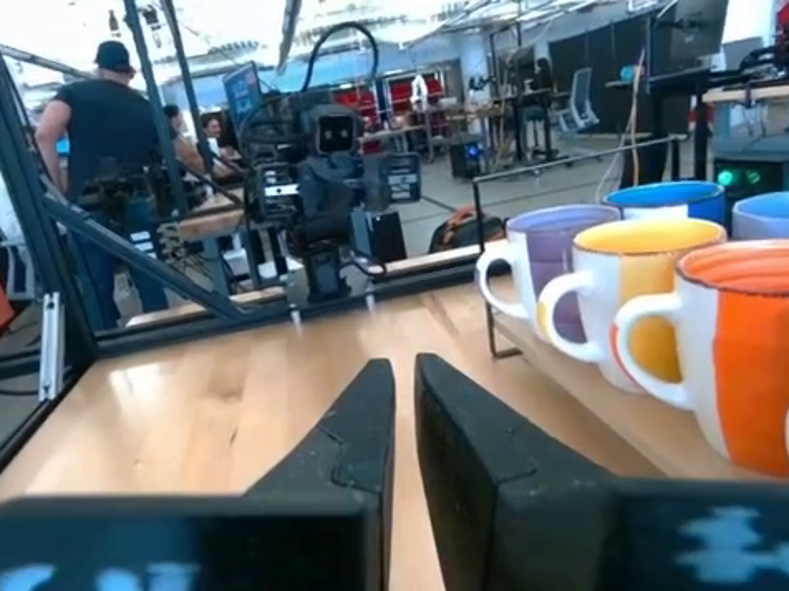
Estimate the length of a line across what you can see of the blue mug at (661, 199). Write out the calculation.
Real span ≈ 9.8 cm
Edges: (606, 197), (725, 203)
Span in the image = √((725 − 606)² + (203 − 197)²) = 119 px
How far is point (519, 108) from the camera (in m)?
4.502
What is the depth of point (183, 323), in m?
0.786
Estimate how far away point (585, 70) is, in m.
4.114
